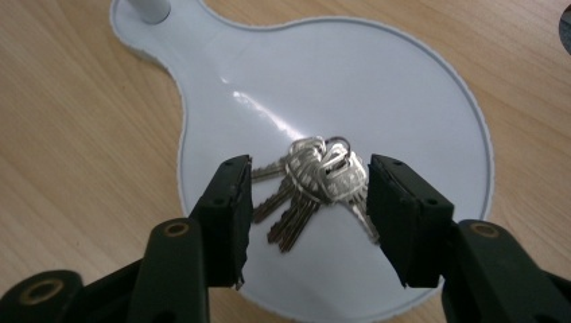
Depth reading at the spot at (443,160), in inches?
6.1 inches
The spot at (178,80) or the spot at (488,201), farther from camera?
The spot at (178,80)
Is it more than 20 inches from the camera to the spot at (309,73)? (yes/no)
No
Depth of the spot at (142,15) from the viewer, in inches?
7.0 inches
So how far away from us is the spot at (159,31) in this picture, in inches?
7.2 inches
